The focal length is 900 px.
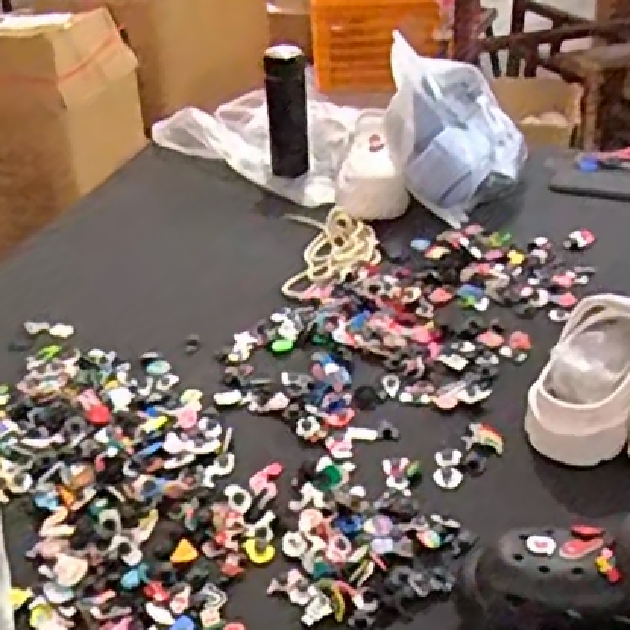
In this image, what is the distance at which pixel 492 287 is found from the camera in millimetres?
1117

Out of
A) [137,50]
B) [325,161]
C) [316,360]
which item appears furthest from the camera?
[137,50]

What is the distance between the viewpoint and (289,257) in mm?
1258

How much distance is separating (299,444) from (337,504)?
0.096 meters

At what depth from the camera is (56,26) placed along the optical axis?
2331mm

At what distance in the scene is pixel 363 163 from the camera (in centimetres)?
126.7

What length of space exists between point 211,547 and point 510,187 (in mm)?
739

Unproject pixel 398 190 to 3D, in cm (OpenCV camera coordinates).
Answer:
(11.6, -17.2, 124.0)

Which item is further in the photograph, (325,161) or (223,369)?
(325,161)

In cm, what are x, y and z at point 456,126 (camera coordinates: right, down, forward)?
(18.9, -25.1, 120.0)

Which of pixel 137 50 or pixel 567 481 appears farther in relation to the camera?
pixel 137 50

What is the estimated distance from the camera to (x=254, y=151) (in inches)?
57.86

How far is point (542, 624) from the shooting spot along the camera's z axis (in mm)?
630

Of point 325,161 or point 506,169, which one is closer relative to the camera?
point 506,169

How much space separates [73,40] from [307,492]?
1.925 m

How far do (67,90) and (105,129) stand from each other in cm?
19.5

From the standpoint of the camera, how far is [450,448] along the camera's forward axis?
0.868 meters

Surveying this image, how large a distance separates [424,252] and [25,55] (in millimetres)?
1545

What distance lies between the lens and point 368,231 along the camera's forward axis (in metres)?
1.241

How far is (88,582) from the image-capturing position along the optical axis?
739 mm

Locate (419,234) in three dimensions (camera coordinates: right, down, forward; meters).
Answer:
(0.144, -0.110, 1.227)

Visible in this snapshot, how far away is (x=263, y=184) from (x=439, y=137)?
32.5 centimetres

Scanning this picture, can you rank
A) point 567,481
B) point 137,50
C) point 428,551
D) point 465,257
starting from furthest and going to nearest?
point 137,50 > point 465,257 > point 567,481 > point 428,551
